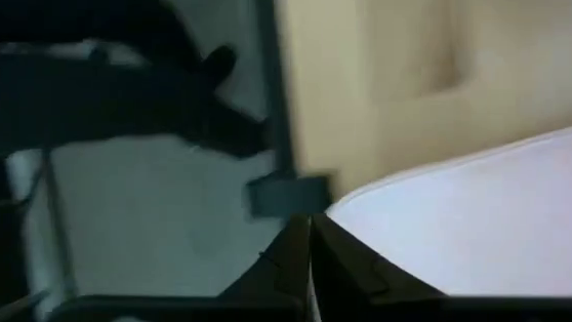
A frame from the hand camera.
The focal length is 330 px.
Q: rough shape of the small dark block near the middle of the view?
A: roughly rectangular
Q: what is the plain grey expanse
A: It looks like the floor.
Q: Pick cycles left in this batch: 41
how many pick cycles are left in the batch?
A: 41 pick cycles
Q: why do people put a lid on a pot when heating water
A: The lid keeps heat in so the water boils sooner.
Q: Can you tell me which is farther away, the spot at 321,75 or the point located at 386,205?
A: That would be the spot at 321,75.
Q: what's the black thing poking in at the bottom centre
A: part of the gripper
